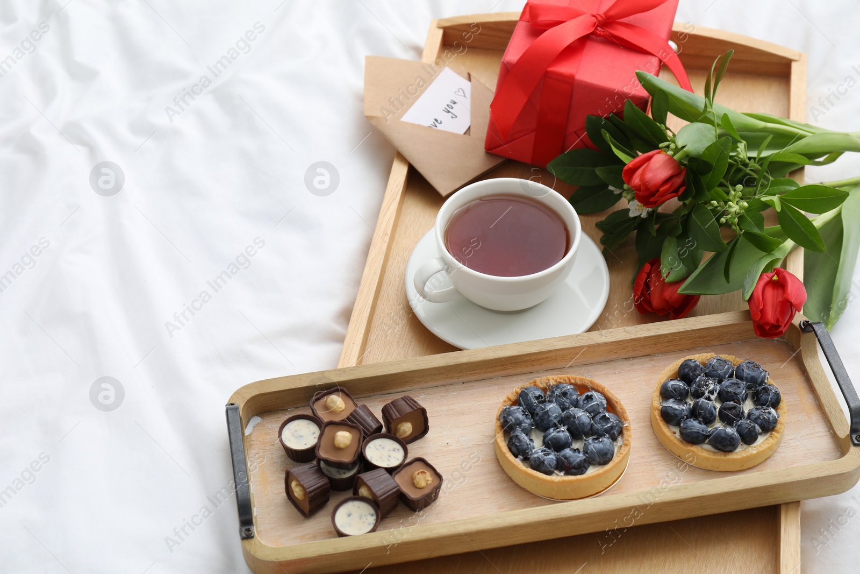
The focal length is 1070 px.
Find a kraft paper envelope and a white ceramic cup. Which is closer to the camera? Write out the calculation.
Kraft paper envelope: at (425, 140), depth ≈ 91.0 cm
White ceramic cup: at (495, 284), depth ≈ 75.0 cm
Depths: 75.0 < 91.0
Closer to the camera: white ceramic cup
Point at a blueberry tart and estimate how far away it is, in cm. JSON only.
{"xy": [718, 411], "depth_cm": 71.5}
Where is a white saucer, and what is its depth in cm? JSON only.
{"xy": [515, 324], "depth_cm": 79.4}
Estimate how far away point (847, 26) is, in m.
1.03
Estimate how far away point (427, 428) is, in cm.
72.9
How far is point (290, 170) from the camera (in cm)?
94.2
